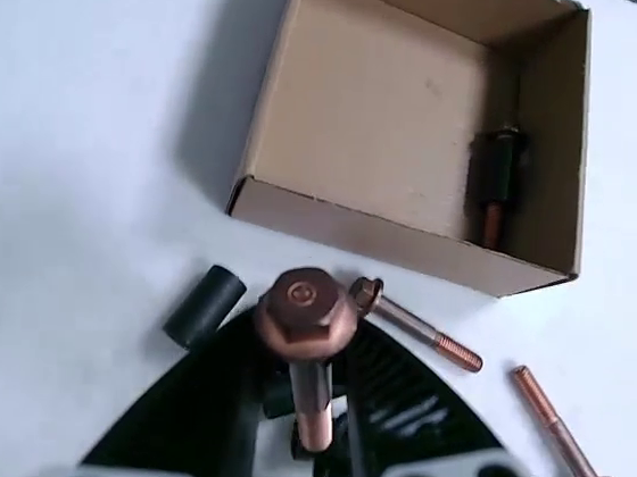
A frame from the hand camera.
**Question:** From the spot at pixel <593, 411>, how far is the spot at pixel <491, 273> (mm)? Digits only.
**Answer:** 102

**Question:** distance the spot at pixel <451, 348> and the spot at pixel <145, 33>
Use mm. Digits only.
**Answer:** 225

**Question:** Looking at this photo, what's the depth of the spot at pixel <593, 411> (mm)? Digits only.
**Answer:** 278

